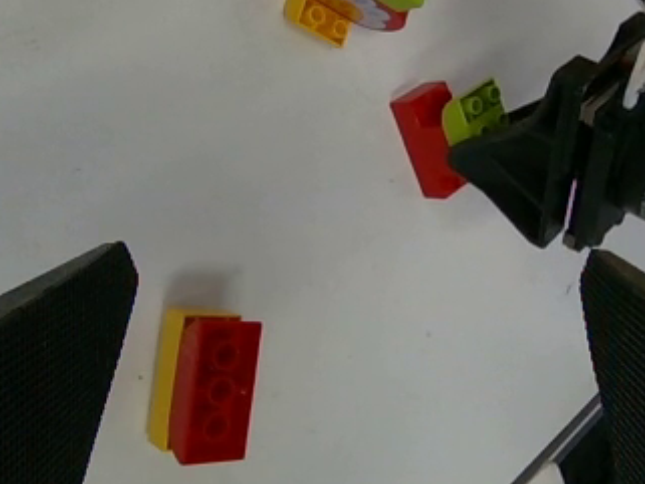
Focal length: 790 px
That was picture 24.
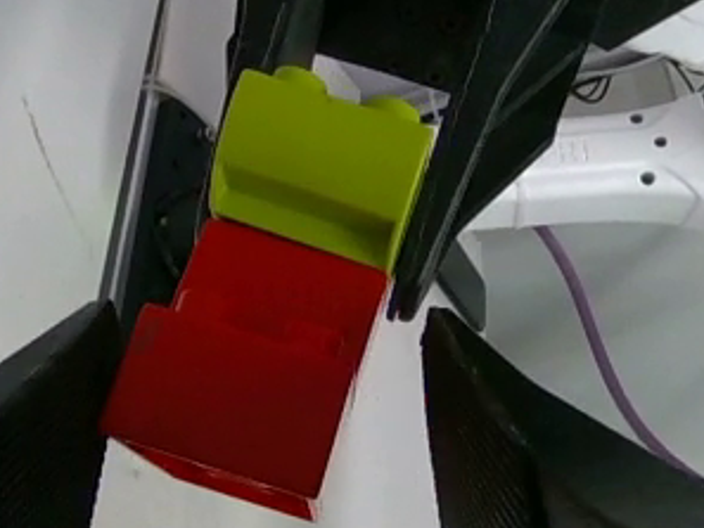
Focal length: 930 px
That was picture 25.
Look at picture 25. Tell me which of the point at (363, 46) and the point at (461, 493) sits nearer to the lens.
the point at (461, 493)
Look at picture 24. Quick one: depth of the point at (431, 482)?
0.50m
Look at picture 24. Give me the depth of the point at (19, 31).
0.34m
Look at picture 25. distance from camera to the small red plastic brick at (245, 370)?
0.13m
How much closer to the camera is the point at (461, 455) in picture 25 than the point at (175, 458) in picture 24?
0.29m
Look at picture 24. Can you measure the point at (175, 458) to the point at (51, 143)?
0.16m
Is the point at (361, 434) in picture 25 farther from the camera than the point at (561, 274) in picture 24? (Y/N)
Y
